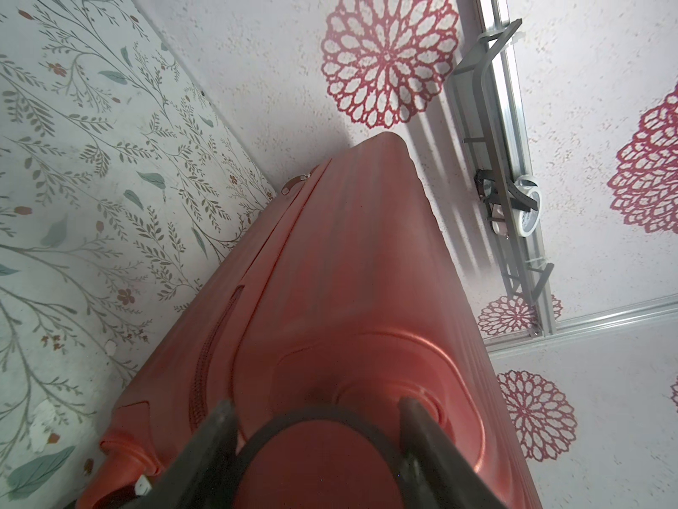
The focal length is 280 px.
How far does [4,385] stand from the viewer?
0.163m

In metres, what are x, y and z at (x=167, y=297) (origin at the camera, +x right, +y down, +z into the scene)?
(-0.170, 0.040, 0.274)

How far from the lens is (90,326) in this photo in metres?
0.211

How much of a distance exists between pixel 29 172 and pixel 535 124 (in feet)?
2.132

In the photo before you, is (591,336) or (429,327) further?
(591,336)

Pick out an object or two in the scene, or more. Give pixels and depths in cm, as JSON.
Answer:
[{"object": "track", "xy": [201, 365], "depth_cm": 17.2}, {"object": "black tyre", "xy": [315, 467], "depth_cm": 7.9}]

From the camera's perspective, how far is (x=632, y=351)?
29.44 inches

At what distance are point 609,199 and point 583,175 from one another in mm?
84

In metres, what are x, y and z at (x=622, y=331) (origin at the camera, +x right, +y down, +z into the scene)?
(0.735, 0.187, 0.782)

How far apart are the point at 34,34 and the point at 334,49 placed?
0.346 m

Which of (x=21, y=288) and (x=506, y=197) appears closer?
(x=21, y=288)

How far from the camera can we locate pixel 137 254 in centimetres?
26.1

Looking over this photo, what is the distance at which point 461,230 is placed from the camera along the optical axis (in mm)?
637

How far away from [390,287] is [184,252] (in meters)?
0.259

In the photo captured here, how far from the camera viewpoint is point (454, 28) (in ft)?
1.356

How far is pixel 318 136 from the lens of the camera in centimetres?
51.9

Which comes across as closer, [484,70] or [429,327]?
[429,327]

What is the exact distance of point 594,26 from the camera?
406 mm
